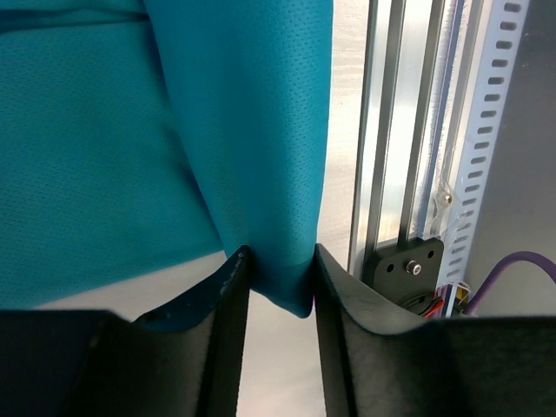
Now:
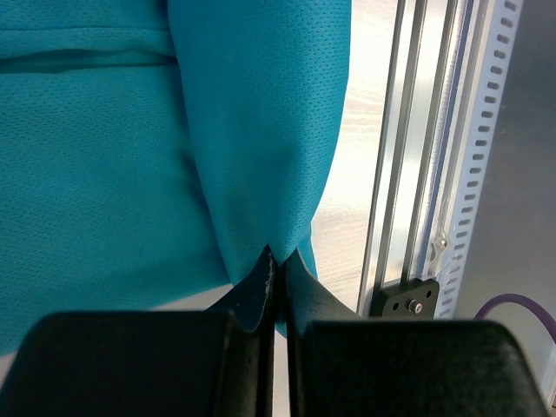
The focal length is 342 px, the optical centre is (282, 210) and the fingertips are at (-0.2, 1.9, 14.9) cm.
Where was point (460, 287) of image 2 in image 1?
[471, 245]
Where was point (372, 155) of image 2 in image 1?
[354, 102]
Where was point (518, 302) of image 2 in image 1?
[531, 261]
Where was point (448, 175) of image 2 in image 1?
[453, 121]
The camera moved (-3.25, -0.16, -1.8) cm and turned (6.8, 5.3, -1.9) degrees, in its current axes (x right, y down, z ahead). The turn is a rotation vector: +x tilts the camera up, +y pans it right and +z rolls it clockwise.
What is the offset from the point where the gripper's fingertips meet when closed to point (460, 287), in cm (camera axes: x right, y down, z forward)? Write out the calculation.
Match in image 1: (471, 245)
Lens distortion: small
With the camera's turn undone = (471, 245) rotated by (-6.8, -5.3, 1.9) degrees = (433, 290)
Disparity in x = 433 - 460 = -27 px
Pixels from centre = 433 - 282 = 151 px
Depth = (focal length * move right - pixels from centre * move ahead) / disparity = (342 * (-3.25) - 151 * (-1.8)) / (-27) = (-1111.5 - (-271.8)) / (-27) = -839.7 / (-27) = 31.1 cm
Right of the camera = (x - centre x) * depth / focal length = (460 - 282) * 31.1 / 342 = 16.2 cm
Down from the camera = (y - centre y) * depth / focal length = (287 - 210) * 31.1 / 342 = 7.0 cm
Offset = (right, down, depth) - fingertips = (16.2, 7.0, 31.1) - (-0.2, 1.9, 14.9) = (16.4, 5.1, 16.2) cm
Would the fingertips close on that exact spot? no
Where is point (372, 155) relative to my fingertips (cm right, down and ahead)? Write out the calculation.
Match in image 1: (354, 102)
Lens distortion: small
With the camera's turn undone = (354, 102) rotated by (-6.8, -5.3, 1.9) degrees = (323, 148)
Disparity in x = 323 - 372 = -49 px
Pixels from centre = 323 - 282 = 41 px
Depth = (focal length * move right - pixels from centre * move ahead) / disparity = (342 * (-3.25) - 41 * (-1.8)) / (-49) = (-1111.5 - (-73.8)) / (-49) = -1037.7 / (-49) = 21.2 cm
Right of the camera = (x - centre x) * depth / focal length = (372 - 282) * 21.2 / 342 = 5.6 cm
Down from the camera = (y - centre y) * depth / focal length = (155 - 210) * 21.2 / 342 = -3.4 cm
Offset = (right, down, depth) - fingertips = (5.6, -3.4, 21.2) - (-0.2, 1.9, 14.9) = (5.8, -5.3, 6.3) cm
Would the fingertips close on that exact spot? no
